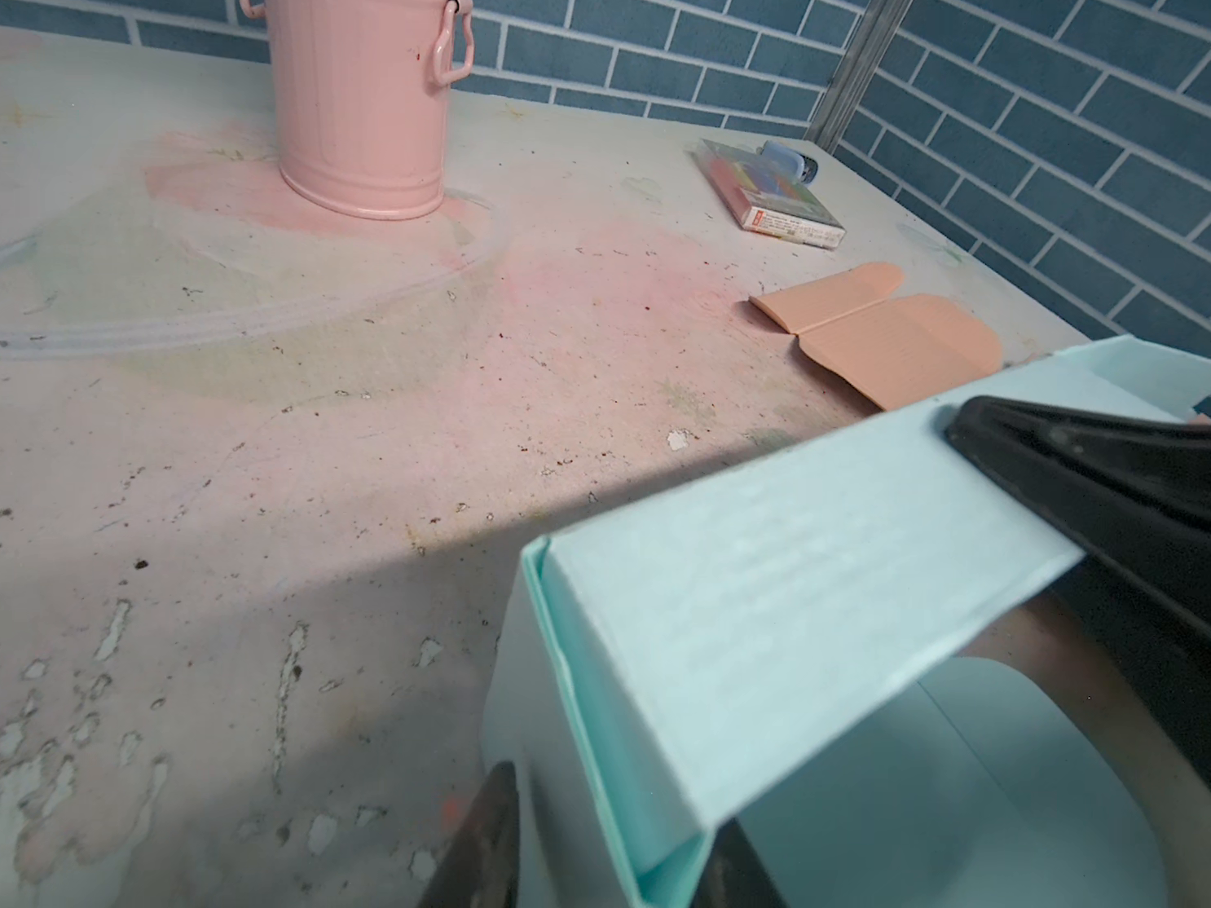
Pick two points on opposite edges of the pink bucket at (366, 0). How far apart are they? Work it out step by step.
Real size ~ 9.7 cm
Opposite edges: (273, 74), (468, 74)
Size in pixels = 468 - 273 = 195 px
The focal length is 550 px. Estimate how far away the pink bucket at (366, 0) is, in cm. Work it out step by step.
Depth = focal length * real size / size in pixels = 550 * 9.7 / 195 = 27.4 cm
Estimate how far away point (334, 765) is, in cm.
14.5
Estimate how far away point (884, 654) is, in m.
0.073
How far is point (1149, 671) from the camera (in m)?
0.087
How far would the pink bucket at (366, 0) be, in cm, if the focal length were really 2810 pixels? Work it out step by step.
Depth = focal length * real size / size in pixels = 2810 * 9.7 / 195 = 139.8 cm
